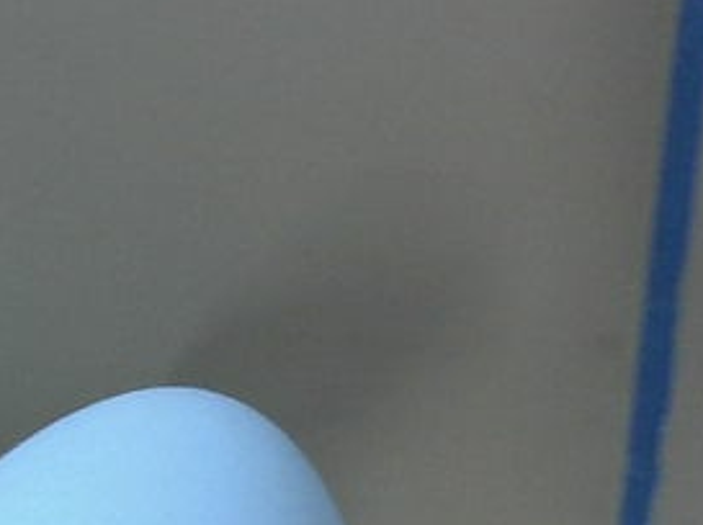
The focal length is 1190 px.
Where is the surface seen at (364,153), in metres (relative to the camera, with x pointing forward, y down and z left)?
(0.273, -0.025, -0.003)

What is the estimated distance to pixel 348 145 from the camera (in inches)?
10.71

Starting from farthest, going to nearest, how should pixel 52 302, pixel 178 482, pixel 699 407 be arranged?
1. pixel 699 407
2. pixel 52 302
3. pixel 178 482

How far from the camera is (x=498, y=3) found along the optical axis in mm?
277

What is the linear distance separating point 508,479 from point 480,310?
0.040 meters

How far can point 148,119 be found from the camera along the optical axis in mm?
265

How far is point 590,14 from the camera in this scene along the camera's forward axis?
0.280 meters

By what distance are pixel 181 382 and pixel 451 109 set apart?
87 millimetres

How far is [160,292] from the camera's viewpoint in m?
0.266

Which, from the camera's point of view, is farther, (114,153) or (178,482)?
(114,153)

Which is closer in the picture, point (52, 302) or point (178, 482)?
point (178, 482)

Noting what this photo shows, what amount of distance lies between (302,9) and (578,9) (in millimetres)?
63

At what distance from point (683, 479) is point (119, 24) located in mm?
168

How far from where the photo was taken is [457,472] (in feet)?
0.906

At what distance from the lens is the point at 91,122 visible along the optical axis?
264 millimetres

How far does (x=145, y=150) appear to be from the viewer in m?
0.265

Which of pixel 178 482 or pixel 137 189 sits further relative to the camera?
pixel 137 189

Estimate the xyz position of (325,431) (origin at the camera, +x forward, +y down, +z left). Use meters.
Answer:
(0.271, 0.039, 0.006)

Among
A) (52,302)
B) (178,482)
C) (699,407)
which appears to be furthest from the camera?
(699,407)

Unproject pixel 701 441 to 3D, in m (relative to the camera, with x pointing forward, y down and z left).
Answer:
(0.285, 0.043, -0.083)

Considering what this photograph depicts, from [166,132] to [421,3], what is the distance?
0.211 feet

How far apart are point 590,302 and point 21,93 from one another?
137mm

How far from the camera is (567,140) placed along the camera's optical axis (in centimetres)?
27.9
